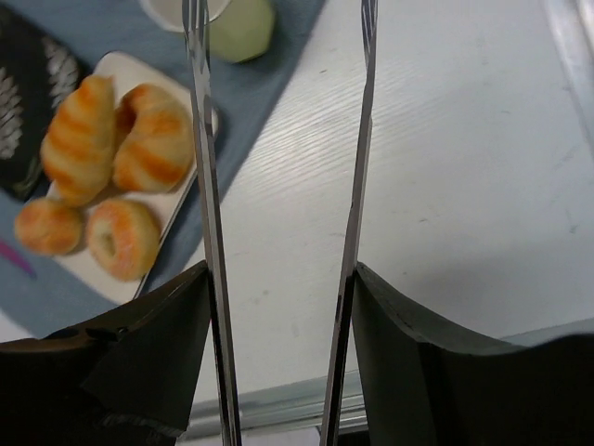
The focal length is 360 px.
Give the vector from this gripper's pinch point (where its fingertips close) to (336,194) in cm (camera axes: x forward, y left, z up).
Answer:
(21.7, -4.6, 5.1)

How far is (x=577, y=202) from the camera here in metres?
0.313

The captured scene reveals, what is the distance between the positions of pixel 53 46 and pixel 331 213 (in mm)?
365

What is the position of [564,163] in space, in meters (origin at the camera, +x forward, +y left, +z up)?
(0.312, -0.232, 0.056)

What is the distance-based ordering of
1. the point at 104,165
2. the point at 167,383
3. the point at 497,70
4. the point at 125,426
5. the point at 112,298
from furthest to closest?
1. the point at 112,298
2. the point at 104,165
3. the point at 497,70
4. the point at 167,383
5. the point at 125,426

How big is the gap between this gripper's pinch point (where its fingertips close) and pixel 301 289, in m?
0.244

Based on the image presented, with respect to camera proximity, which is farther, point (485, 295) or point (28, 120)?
point (28, 120)

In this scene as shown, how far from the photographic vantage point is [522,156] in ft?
1.048

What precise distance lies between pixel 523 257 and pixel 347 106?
0.216 m

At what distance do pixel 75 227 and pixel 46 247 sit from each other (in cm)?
3.7

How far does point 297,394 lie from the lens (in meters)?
0.404

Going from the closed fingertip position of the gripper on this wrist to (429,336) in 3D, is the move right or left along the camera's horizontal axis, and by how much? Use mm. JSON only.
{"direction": "right", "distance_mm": 33}

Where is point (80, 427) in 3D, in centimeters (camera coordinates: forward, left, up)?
(6.3, 3.8, -3.5)

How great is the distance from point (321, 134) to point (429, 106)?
4.07 inches

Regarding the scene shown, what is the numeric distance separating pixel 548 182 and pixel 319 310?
0.245 meters

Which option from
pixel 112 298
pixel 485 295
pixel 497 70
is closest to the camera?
pixel 497 70

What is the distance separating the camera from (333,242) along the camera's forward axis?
0.373m

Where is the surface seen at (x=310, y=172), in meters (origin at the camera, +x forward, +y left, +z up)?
(0.370, -0.013, 0.057)

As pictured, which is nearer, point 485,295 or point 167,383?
point 167,383

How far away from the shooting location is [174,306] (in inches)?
3.97

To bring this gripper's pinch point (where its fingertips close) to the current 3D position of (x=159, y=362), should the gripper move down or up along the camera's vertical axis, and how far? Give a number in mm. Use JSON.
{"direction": "down", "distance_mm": 17}

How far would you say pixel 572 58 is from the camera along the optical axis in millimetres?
301

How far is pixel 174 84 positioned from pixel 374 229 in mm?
248

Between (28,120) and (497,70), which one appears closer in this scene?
(497,70)

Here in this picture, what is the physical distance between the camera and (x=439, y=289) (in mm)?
352

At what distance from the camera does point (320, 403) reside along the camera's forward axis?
391 millimetres

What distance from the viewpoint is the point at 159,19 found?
0.888ft
